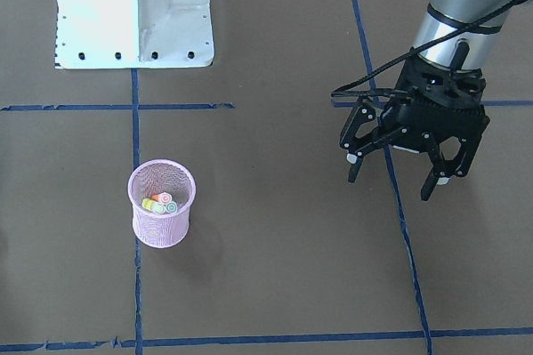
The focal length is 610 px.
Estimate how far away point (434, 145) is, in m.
0.696
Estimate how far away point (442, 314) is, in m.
0.874
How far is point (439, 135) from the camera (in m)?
0.694
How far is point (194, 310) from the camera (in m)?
0.853
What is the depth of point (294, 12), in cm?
109.7
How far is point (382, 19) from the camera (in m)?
1.099
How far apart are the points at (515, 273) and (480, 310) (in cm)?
8.6
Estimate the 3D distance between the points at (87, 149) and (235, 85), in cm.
27.0
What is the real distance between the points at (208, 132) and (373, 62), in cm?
33.0
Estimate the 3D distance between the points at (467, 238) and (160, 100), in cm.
52.5
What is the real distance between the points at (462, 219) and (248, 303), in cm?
36.0
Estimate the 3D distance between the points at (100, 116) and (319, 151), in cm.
35.3
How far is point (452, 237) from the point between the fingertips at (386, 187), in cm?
22.5
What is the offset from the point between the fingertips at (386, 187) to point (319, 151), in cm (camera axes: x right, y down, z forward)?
-3.6, -8.5, 21.0
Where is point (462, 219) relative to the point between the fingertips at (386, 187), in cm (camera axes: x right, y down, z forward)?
17.1, 2.6, 16.9
